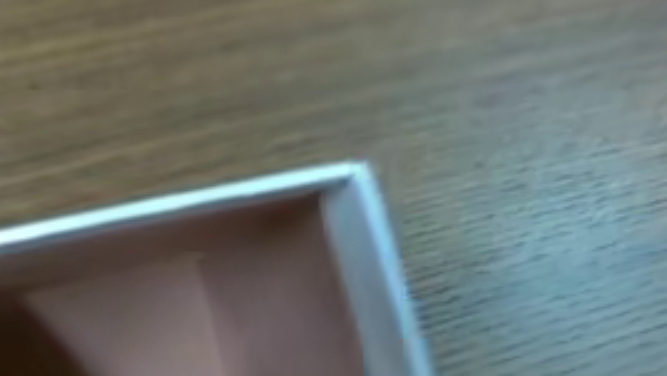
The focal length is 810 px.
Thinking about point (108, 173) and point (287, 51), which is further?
point (287, 51)

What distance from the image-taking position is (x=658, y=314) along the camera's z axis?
0.227m

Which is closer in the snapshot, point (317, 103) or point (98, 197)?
point (98, 197)

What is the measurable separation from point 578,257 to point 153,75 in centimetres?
11.7

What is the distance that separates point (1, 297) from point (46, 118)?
0.142 ft

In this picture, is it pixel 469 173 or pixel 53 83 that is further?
pixel 469 173

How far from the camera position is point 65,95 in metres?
0.181

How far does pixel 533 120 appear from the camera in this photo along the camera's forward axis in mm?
225

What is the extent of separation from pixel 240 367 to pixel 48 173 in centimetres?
6.1

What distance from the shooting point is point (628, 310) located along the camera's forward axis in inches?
8.83

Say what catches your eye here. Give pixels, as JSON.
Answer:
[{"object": "container", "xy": [357, 202]}]

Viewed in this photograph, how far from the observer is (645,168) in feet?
0.771

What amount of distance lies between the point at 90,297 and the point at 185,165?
38 mm

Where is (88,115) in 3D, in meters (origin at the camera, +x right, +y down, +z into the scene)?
(-0.057, -0.017, 0.182)

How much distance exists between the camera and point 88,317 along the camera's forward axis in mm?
171

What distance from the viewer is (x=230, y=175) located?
192 mm

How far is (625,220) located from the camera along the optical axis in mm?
229

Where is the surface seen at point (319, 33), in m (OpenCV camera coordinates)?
(-0.005, -0.038, 0.207)
